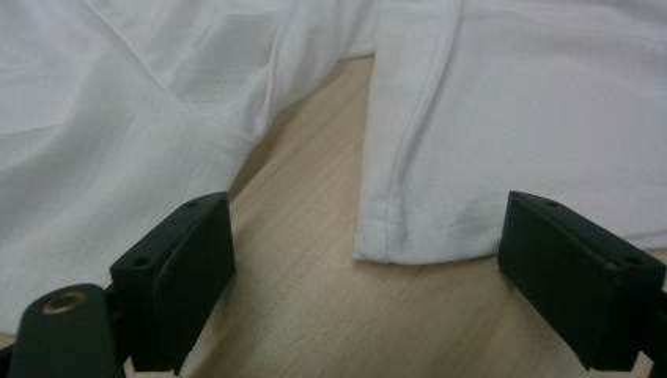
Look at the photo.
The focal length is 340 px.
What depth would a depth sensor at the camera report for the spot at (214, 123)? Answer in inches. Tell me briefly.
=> 4.9 inches or so.
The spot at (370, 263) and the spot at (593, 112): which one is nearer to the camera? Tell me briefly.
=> the spot at (370, 263)
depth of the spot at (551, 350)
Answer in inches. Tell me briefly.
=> About 3.6 inches from the camera.
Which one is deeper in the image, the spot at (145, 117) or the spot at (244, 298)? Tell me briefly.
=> That's the spot at (145, 117).
